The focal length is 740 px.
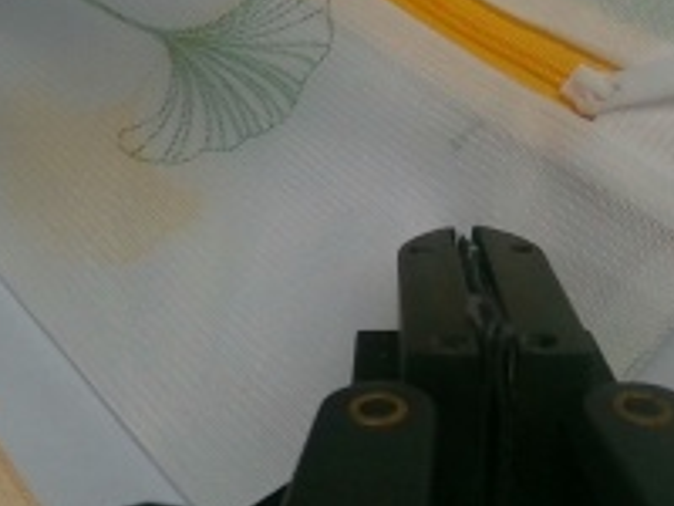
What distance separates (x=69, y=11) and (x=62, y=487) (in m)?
0.10

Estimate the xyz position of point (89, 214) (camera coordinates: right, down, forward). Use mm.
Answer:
(-45, -7, 140)

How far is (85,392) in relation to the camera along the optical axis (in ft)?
0.42

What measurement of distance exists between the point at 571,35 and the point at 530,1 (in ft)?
0.04

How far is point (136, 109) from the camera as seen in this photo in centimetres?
14.6

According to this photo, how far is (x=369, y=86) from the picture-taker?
0.437ft

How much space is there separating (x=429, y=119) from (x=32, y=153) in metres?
0.08

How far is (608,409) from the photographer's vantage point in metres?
0.06

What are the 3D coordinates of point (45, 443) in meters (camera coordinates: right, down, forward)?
(-0.049, 0.032, 0.128)

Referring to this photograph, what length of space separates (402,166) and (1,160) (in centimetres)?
8.2

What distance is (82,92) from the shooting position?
0.498 ft

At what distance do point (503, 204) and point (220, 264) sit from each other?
49mm

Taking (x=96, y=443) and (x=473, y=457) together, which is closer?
(x=473, y=457)

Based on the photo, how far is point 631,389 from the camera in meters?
0.07

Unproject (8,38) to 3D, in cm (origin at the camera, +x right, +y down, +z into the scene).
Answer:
(-7.0, -4.6, 16.4)

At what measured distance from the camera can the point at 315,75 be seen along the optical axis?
0.14 meters

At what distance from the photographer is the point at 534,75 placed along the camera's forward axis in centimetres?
12.4

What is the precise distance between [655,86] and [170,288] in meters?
0.09

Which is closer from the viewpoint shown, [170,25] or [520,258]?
[520,258]

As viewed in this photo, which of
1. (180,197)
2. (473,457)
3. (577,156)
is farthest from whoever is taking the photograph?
(180,197)

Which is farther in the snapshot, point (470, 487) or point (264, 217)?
point (264, 217)

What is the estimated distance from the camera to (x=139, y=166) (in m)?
0.14

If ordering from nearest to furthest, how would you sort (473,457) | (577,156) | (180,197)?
(473,457) → (577,156) → (180,197)
